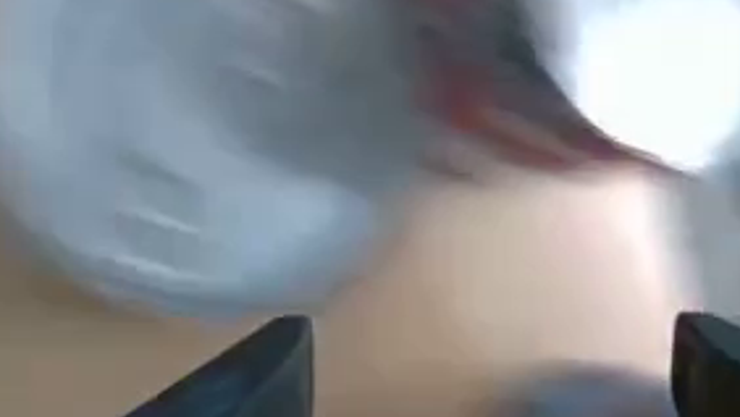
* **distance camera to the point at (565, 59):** 15.1 cm.
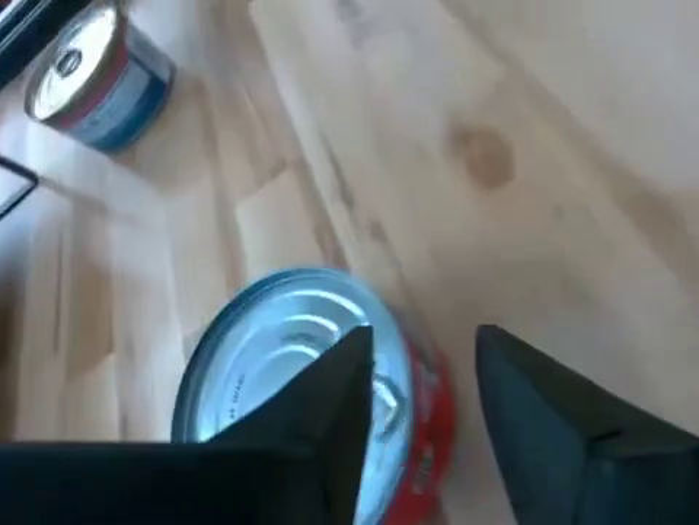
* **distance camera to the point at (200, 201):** 25.0 cm.
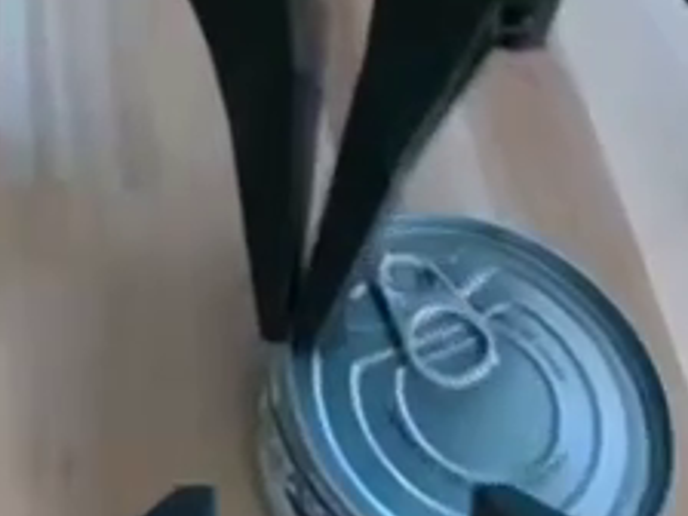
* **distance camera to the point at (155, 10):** 28.0 cm.
